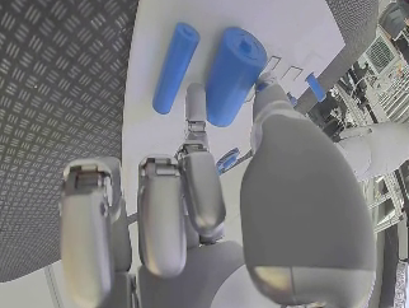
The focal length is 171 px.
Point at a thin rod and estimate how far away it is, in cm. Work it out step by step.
Position in the image: (174, 66)
Opposite edges: (160, 113), (189, 25)
Size in pixels = √((189 − 160)² + (113 − 25)²) = 93 px
Actual size ≈ 5.0 cm
Distance = focal length × actual size ÷ size in pixels = 171 × 5.0 ÷ 93 = 9.2 cm
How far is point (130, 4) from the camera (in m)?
0.07
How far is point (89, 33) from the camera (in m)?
0.06
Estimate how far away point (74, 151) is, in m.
0.11
